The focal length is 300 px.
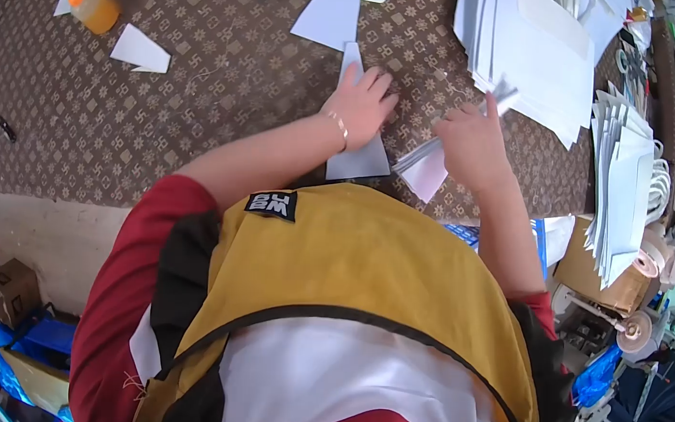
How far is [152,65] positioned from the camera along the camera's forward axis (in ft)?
1.253

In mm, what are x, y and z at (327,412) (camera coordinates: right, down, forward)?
(-6, 120, 145)

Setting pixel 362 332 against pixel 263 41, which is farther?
pixel 263 41

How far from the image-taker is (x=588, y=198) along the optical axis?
0.679m

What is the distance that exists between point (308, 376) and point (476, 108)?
371mm

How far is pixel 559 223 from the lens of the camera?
58.79 inches

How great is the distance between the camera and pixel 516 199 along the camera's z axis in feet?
0.985

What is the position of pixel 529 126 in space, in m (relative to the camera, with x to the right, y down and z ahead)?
(0.443, -0.181, 0.556)

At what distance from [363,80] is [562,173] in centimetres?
62.2

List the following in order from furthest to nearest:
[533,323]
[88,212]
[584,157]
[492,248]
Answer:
[88,212]
[584,157]
[492,248]
[533,323]

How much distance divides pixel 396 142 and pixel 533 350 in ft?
1.308

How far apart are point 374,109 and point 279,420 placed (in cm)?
38.1

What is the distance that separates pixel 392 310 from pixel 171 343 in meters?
0.139

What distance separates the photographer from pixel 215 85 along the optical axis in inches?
16.51

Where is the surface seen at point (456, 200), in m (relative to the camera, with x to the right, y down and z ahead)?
(0.234, -0.016, 0.549)

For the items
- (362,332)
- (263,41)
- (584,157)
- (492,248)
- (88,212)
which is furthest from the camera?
(88,212)

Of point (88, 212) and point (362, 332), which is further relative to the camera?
point (88, 212)

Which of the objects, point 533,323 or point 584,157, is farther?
point 584,157

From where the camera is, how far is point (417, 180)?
39.3 centimetres

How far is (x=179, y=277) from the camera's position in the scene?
0.165m

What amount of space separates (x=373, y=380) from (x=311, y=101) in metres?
0.414

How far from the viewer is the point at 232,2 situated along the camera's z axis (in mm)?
383

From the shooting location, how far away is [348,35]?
0.435 m
